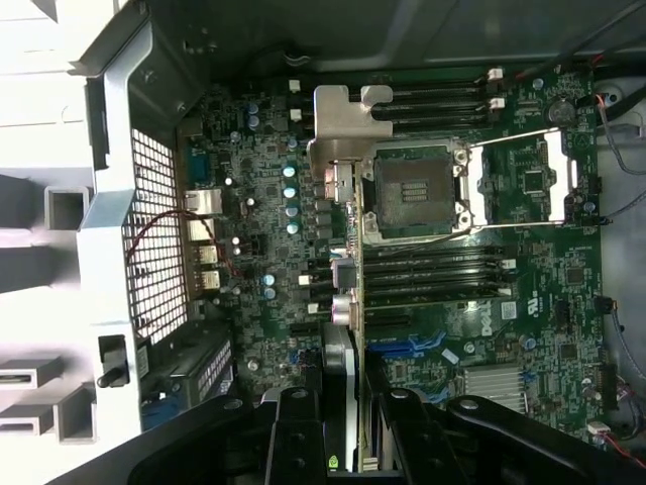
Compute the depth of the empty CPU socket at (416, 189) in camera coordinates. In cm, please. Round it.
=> 29cm.
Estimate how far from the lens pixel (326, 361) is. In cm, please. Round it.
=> It's roughly 14cm from the lens.
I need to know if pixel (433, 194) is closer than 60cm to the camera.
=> yes
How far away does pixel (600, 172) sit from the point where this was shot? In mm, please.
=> Depth: 301mm.
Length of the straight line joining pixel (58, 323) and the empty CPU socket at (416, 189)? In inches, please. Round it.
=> Just about 12in.
